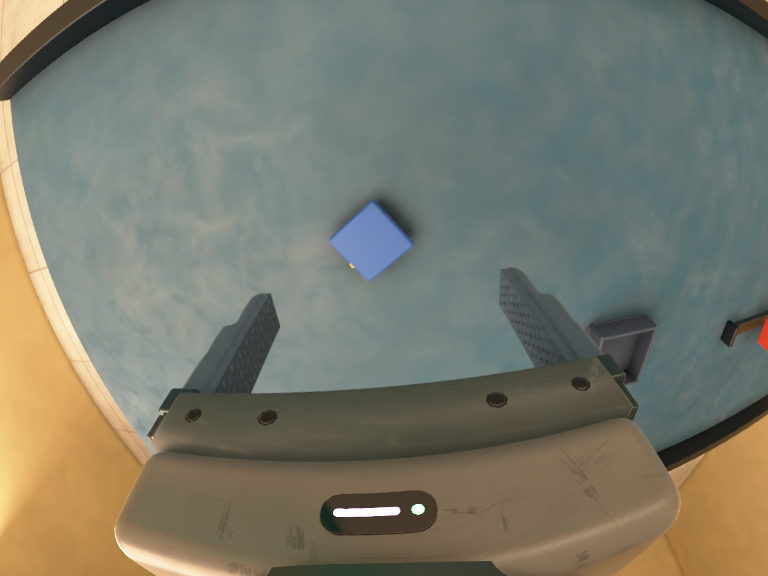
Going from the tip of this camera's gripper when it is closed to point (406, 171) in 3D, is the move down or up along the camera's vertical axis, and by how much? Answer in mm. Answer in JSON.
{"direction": "up", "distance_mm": 92}

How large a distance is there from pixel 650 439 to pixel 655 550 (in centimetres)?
445.7

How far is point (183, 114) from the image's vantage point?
0.218m

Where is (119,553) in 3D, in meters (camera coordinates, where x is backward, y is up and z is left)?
(-1.325, -1.815, 1.808)

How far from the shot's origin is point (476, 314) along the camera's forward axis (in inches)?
11.86

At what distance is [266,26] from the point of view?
0.191m

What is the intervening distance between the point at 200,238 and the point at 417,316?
0.668 ft

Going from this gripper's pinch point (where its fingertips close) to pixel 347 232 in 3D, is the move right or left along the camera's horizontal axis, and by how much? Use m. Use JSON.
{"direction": "left", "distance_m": 0.028}

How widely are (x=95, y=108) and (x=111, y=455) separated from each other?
250.6 cm

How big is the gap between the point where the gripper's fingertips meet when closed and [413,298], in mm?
132

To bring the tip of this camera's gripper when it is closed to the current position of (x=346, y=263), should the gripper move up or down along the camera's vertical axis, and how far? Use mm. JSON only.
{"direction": "up", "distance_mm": 25}

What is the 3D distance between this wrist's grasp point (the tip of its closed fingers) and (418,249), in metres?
0.119

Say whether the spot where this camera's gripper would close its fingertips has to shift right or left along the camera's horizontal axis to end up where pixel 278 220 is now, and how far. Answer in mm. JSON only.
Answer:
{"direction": "left", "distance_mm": 85}

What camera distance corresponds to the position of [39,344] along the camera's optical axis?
122.7 centimetres

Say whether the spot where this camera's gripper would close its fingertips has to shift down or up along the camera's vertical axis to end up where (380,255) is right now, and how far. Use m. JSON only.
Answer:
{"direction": "up", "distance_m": 0.030}

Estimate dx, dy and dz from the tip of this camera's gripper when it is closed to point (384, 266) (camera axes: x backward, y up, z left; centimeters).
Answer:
(-9.7, 2.2, 0.1)

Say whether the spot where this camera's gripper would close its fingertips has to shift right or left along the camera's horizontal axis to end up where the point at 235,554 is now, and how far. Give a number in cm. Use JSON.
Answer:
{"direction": "left", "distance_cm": 2.5}

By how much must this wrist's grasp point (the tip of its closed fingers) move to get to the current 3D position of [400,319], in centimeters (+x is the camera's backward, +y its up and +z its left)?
(-13.9, -2.3, -1.4)

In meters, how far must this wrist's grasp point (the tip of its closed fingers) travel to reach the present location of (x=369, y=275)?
0.102

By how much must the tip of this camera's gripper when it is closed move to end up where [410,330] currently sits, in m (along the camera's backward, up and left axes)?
(-0.144, -0.033, -0.023)
